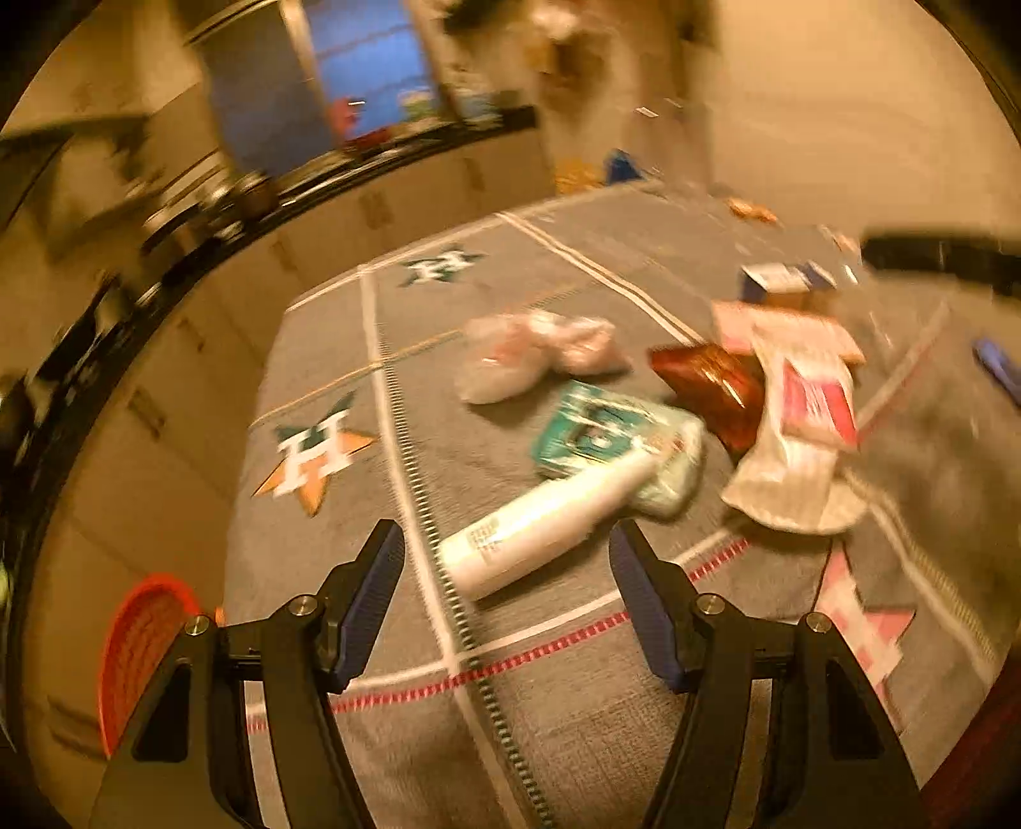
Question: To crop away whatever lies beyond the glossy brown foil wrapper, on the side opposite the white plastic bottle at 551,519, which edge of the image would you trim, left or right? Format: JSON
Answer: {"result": "right"}

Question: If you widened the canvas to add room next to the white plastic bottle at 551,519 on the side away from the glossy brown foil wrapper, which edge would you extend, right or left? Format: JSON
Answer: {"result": "left"}

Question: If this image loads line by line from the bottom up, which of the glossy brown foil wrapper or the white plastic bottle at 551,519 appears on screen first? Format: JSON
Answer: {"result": "the white plastic bottle"}

